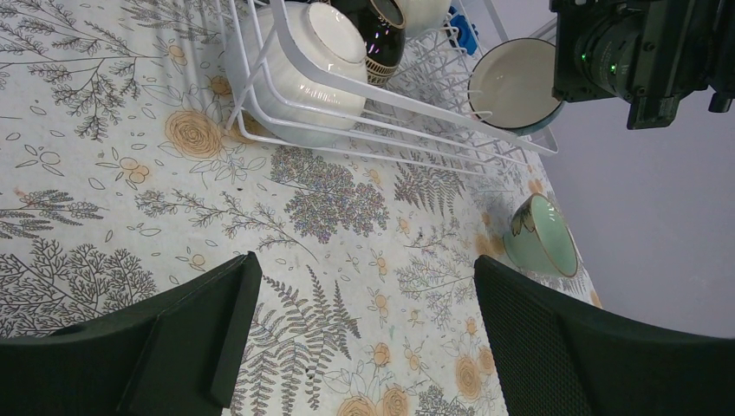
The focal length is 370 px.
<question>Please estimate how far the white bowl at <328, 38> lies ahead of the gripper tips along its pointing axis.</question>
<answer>~18 centimetres</answer>
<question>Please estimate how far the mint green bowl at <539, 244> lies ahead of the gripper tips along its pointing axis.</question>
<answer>~18 centimetres</answer>
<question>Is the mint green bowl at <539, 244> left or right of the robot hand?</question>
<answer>Right</answer>
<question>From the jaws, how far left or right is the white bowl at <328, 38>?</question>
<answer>Left 3 centimetres</answer>
